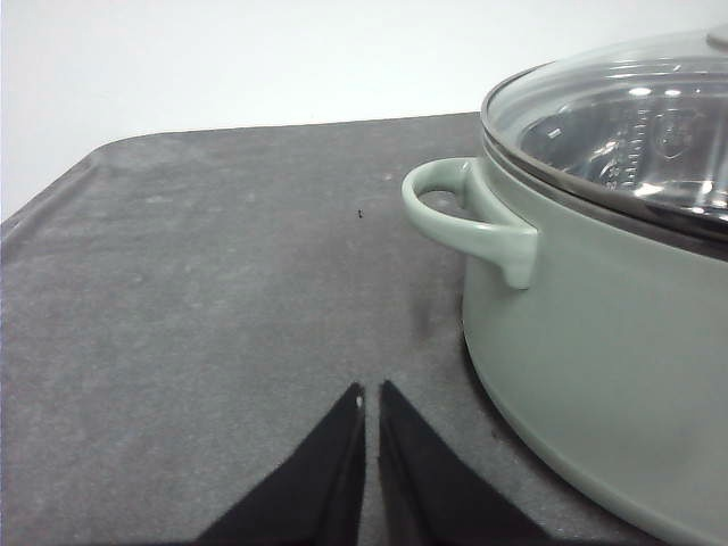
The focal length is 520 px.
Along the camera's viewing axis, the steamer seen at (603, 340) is 17.0 centimeters out.
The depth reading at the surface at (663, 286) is 14.6 centimeters.
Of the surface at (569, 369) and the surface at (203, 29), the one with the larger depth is the surface at (203, 29).
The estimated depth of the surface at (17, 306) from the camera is 38.7 centimeters.
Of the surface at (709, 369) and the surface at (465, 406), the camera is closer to the surface at (709, 369).
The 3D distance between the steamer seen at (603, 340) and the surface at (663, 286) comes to 3.1 centimeters.
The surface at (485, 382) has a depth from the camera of 25.5 centimeters.
